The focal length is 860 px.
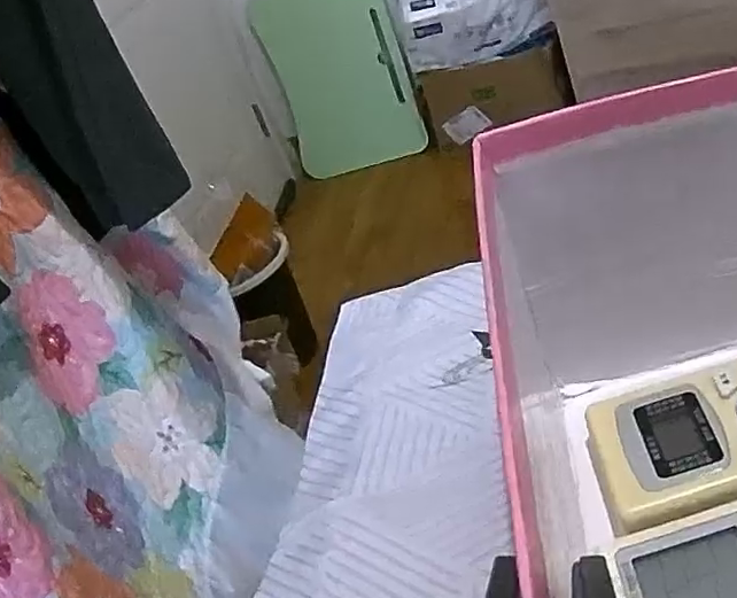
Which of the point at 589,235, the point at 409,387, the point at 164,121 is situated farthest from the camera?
the point at 164,121

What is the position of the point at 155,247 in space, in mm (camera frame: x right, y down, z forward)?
(-290, -72, 1140)

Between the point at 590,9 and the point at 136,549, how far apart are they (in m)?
1.54

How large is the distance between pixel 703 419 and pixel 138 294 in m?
0.92

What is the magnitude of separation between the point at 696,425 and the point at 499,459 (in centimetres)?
7.2

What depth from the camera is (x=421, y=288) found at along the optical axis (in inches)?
15.87

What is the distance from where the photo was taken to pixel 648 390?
276 mm

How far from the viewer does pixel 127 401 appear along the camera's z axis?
103.0 centimetres

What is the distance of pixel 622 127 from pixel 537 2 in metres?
1.92

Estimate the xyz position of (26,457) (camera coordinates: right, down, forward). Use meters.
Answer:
(-0.377, 0.161, 0.871)

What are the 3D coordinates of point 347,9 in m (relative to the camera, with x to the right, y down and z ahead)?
(-0.081, -0.797, 2.284)

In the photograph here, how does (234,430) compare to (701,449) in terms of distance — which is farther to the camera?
(234,430)

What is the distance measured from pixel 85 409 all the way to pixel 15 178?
0.28 metres

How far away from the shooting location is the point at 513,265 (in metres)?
0.27

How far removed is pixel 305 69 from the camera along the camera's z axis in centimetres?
241.1

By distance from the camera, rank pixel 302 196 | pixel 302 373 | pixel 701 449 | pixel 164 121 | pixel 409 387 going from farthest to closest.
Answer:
pixel 302 196 > pixel 164 121 > pixel 302 373 > pixel 409 387 > pixel 701 449

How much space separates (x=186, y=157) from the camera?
2014 mm

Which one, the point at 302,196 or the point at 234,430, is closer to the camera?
the point at 234,430

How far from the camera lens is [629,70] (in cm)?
193.0

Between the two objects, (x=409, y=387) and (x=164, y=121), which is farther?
(x=164, y=121)

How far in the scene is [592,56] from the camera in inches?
76.10

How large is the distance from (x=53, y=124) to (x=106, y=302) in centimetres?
26.9

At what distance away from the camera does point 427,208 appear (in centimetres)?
216.2
